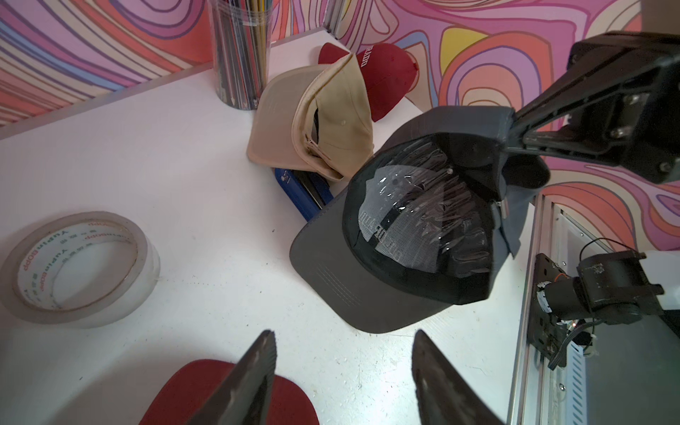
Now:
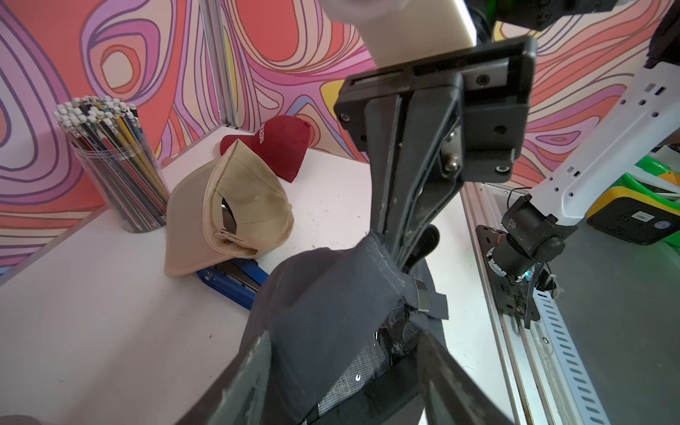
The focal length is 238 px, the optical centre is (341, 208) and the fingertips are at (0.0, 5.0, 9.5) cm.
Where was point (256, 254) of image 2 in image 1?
[339, 179]
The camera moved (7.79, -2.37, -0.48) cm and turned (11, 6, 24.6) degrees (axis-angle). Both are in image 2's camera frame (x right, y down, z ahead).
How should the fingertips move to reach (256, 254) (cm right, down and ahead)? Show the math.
Same point in image 1: (339, 179)
Lens distortion: small
Corrected for the turn = (339, 179) rotated by (-11, -6, -24.6) degrees = (312, 232)
Parallax in x = 312 − 256 = 56 px
Pixels from centre = 312 − 341 = -29 px
Depth = (focal length × move right − pixels from centre × move ahead) / parallax = (238 × 7.79 − (-29) × (-0.48)) / 56 = (1854.02 − 13.92) / 56 = 1840.1 / 56 = 32.9 cm
Right of the camera ≈ -11.7 cm
Down from the camera ≈ 6.0 cm
From the fingertips = (right, down, depth) − fingertips = (-11.7, 6.0, 32.9) − (0.0, 5.0, 9.5) = (-11.7, 1.0, 23.4) cm
If I closed now, would that point be between the fingertips? no
